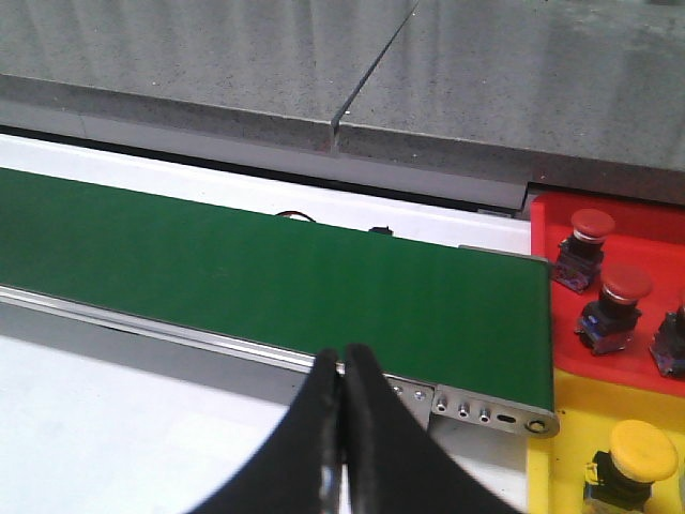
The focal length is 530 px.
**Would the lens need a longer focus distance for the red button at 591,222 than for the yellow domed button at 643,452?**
yes

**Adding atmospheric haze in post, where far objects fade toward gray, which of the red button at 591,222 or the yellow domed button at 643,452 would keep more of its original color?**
the yellow domed button

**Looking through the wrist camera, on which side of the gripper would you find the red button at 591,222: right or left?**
right

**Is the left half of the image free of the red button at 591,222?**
yes

